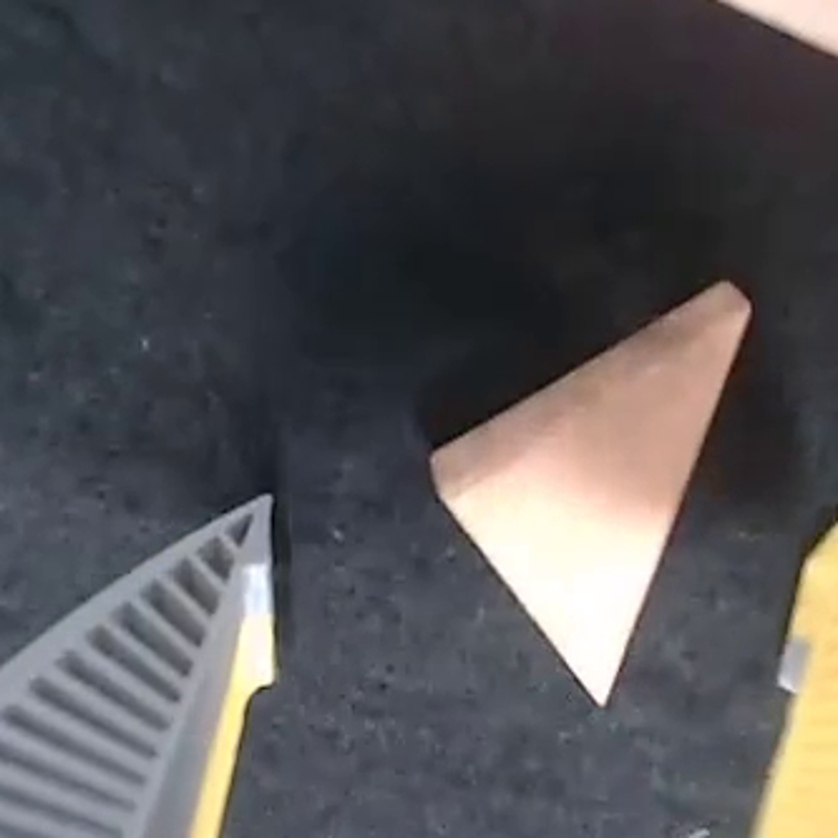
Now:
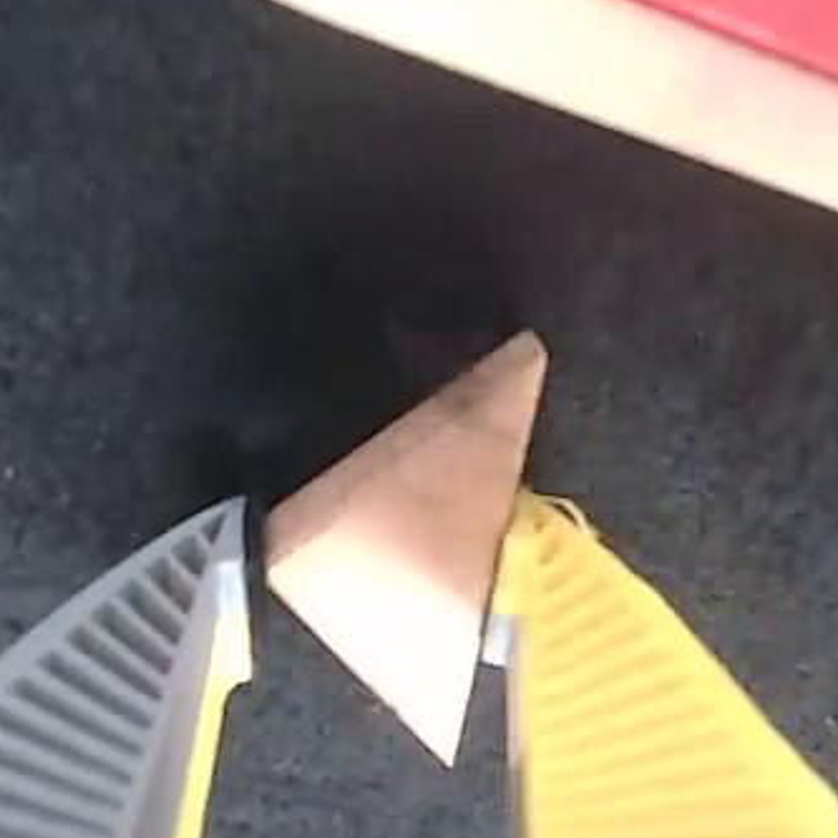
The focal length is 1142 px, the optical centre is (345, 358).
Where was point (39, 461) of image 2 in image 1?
[177, 335]
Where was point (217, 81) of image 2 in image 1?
out of view
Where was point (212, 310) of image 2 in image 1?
[360, 195]
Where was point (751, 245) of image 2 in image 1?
out of view
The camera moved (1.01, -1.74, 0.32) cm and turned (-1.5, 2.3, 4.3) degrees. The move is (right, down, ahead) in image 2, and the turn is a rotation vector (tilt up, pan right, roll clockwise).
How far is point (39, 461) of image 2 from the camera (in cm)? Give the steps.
Match in image 1: (177, 335)
Lens distortion: small
Without the rotation = (177, 335) rotated by (1.5, -2.3, -4.3) degrees = (127, 319)
Disparity in y = 319 - 461 = -142 px
Pixels from centre = 319 - 358 = -39 px
Depth = (focal length · move down - pixels from centre · move ahead) / disparity = (1142 · (-1.74) - (-39) · 0.32) / (-142) = (-1987.08 - (-12.48)) / (-142) = -1974.6 / (-142) = 13.9 cm
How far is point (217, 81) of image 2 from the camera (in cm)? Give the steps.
Match in image 1: out of view, so can't triangulate
Depth ≈ 12.1 cm
